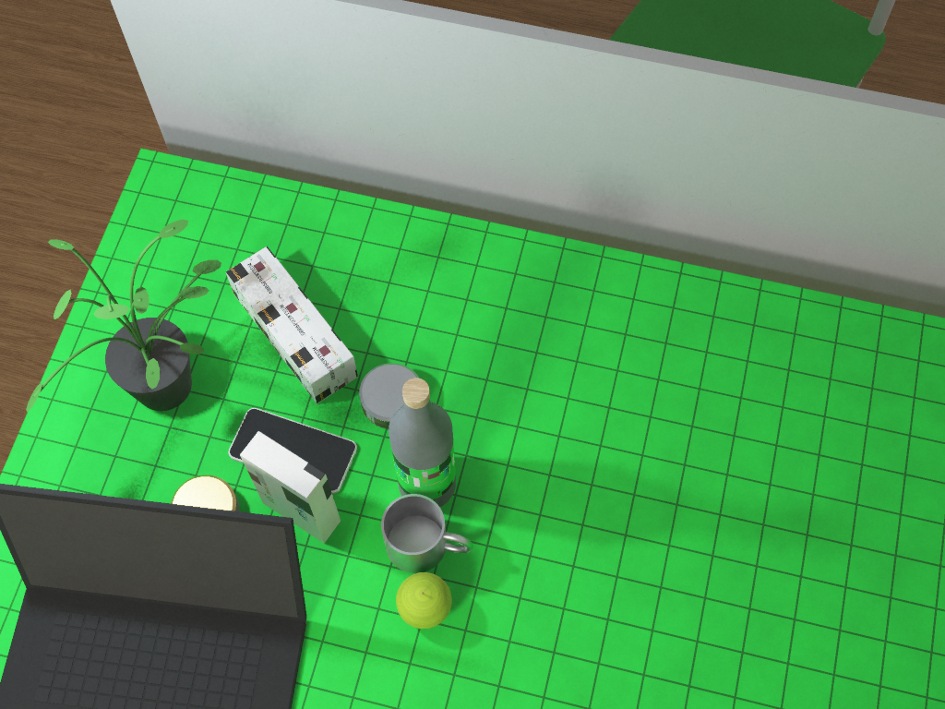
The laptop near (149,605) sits 1.6 m from the camera.
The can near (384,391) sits 1.7 m from the camera.
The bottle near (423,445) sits 1.5 m from the camera.
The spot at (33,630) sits 1.6 m from the camera.
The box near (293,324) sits 1.8 m from the camera.
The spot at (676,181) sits 1.8 m from the camera.
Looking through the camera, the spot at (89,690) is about 1.6 m away.
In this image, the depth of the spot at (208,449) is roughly 1.7 m.
